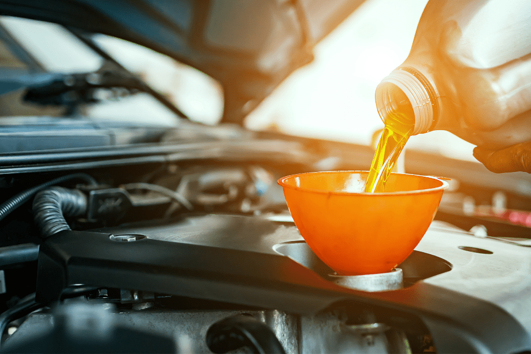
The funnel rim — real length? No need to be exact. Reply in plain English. around 11cm
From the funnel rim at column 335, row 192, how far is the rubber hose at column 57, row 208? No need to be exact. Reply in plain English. That's roughly 26cm.
